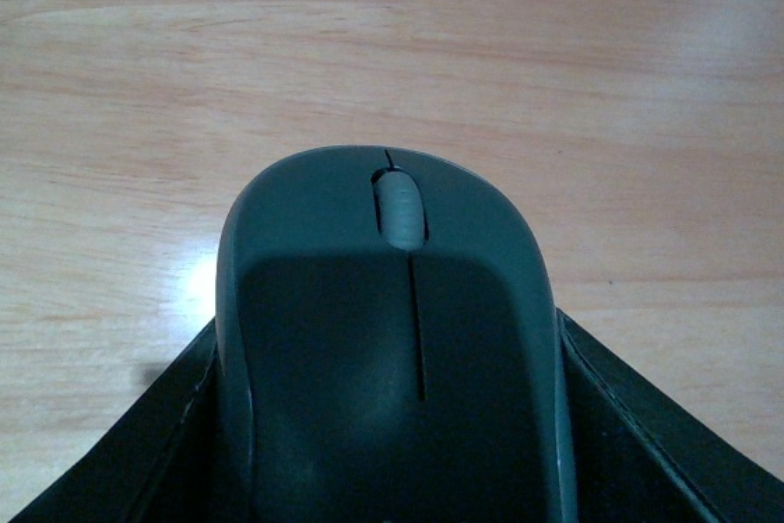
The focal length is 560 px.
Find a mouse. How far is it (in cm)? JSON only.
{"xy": [390, 388], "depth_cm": 7.6}
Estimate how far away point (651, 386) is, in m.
0.080
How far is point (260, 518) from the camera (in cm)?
7.0
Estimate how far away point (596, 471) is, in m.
0.081
